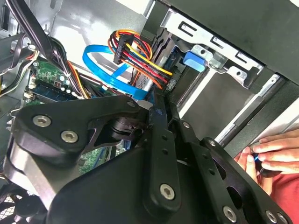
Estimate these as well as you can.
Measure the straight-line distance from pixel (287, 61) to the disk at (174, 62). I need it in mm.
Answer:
79 millimeters.
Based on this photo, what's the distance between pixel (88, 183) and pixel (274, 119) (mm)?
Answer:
156 millimeters.
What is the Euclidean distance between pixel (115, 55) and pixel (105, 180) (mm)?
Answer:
110 millimeters.
